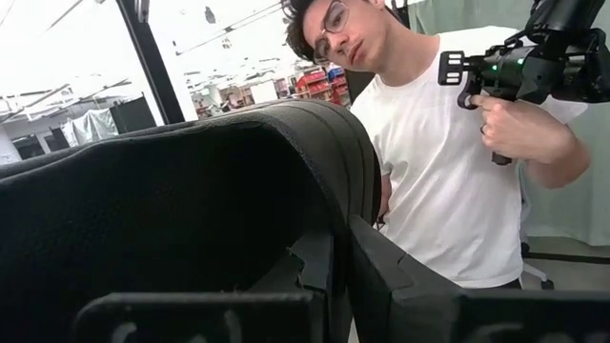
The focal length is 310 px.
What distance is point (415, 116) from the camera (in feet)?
1.916

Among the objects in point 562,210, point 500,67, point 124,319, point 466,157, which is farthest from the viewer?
point 562,210

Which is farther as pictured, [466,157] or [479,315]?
[466,157]

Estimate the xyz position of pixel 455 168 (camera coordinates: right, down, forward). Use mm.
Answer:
(276, -11, 575)

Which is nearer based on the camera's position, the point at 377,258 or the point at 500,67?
the point at 377,258

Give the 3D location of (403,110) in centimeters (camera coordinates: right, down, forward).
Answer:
(18.5, -12.2, 59.5)

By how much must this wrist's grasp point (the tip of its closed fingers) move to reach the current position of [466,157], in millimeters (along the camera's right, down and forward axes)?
(284, -50, 458)

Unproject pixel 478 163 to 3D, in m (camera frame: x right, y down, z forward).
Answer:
(0.317, -0.020, 0.569)

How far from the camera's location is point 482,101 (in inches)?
17.76

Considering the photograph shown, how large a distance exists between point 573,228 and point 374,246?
7.539ft

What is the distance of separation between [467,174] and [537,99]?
0.225 meters

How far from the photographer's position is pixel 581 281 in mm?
1521

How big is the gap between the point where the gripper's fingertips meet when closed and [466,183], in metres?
0.548

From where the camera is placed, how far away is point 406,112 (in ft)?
1.940

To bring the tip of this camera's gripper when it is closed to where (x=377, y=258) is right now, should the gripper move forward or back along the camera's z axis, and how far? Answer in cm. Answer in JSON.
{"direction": "back", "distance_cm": 3.8}

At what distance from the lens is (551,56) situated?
0.347m

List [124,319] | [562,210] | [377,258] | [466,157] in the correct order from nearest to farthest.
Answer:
[124,319] → [377,258] → [466,157] → [562,210]

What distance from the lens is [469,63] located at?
45.4 cm

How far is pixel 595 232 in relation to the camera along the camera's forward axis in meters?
1.683

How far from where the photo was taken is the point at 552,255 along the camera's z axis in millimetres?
1723

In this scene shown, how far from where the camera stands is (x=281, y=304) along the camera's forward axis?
0.113 feet

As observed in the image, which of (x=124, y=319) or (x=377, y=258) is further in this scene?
(x=377, y=258)

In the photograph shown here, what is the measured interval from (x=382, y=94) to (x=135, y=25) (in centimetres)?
46.5

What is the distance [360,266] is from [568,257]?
7.159 feet

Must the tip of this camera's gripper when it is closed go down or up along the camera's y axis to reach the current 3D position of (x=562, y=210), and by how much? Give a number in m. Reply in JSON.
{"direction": "down", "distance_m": 0.191}

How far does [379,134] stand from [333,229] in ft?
1.853
